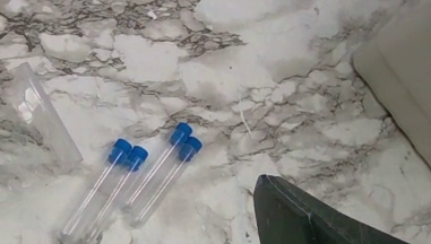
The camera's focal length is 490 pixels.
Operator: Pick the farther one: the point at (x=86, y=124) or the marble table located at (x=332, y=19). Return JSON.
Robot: {"estimate": "marble table located at (x=332, y=19)"}
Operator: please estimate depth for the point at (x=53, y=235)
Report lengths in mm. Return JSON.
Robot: {"estimate_mm": 317}
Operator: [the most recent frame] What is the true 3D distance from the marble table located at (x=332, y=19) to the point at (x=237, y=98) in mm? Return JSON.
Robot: {"estimate_mm": 159}
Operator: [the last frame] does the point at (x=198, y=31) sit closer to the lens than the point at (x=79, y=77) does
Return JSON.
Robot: {"estimate": false}
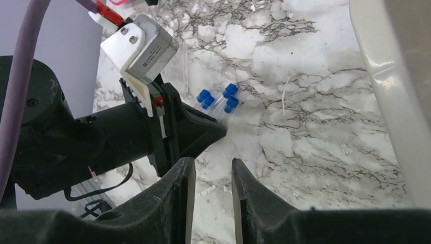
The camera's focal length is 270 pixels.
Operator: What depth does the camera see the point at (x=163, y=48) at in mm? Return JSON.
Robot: {"estimate_mm": 206}
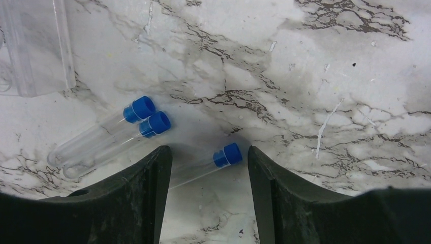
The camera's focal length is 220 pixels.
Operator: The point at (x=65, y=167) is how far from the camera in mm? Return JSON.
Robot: {"estimate_mm": 159}
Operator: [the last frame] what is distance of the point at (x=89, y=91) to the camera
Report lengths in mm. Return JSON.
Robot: {"estimate_mm": 142}
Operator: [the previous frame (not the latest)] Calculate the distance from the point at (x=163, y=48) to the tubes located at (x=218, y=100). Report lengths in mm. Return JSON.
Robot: {"estimate_mm": 159}
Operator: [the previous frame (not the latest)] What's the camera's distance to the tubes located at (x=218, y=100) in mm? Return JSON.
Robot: {"estimate_mm": 357}
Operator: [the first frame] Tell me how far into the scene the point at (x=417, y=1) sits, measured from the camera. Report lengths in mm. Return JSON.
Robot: {"estimate_mm": 519}
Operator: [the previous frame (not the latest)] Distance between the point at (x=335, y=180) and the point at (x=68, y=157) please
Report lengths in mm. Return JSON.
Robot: {"estimate_mm": 231}
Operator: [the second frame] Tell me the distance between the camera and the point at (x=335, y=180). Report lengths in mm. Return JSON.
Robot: {"estimate_mm": 243}
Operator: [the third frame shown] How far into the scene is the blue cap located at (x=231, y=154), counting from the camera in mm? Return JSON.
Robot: {"estimate_mm": 145}
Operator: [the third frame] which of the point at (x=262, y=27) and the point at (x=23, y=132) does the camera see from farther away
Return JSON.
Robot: {"estimate": "point at (x=23, y=132)"}
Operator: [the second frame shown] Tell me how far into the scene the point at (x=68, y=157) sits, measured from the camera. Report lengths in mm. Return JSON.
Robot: {"estimate_mm": 220}
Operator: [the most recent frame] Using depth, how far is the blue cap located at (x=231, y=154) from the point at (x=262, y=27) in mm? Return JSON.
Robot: {"estimate_mm": 80}
